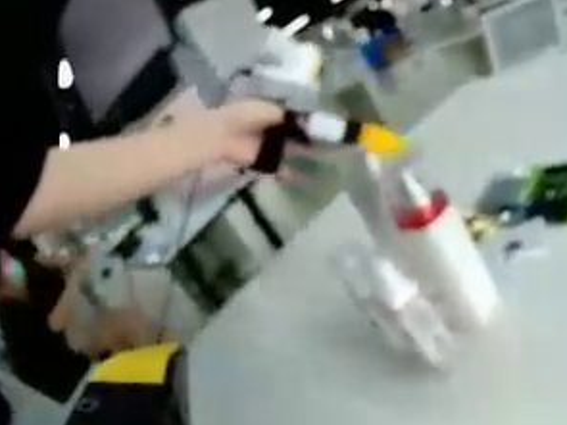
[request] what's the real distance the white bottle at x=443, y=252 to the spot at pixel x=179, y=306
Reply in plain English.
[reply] Close to 169.1 centimeters.
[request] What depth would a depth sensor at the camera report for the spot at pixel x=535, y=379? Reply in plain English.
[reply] Estimated at 23.3 centimeters.
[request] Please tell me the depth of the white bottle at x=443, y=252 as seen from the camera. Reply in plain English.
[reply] Somewhere near 28.6 centimeters.
